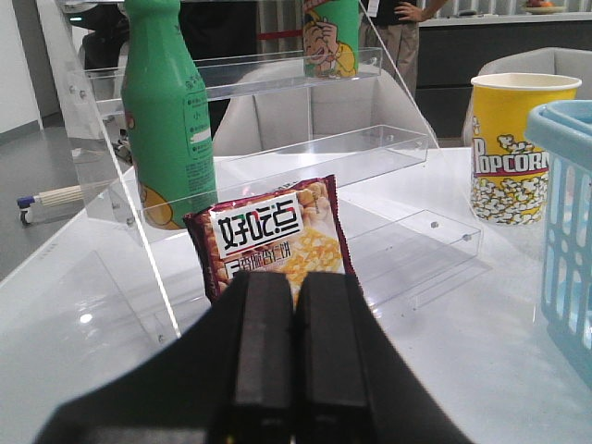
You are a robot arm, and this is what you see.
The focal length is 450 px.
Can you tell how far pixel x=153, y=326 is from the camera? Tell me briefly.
The camera sees pixel x=153, y=326 at a depth of 42.6 cm.
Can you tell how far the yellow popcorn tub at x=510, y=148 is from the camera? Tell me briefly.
The camera sees the yellow popcorn tub at x=510, y=148 at a depth of 54.2 cm.
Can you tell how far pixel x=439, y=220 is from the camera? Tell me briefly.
The camera sees pixel x=439, y=220 at a depth of 60.8 cm.
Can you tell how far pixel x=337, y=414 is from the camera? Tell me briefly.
The camera sees pixel x=337, y=414 at a depth of 6.9 cm.
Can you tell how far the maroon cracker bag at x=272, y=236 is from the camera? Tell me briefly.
The camera sees the maroon cracker bag at x=272, y=236 at a depth of 37.1 cm.
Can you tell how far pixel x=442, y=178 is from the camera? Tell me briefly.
The camera sees pixel x=442, y=178 at a depth of 76.2 cm.
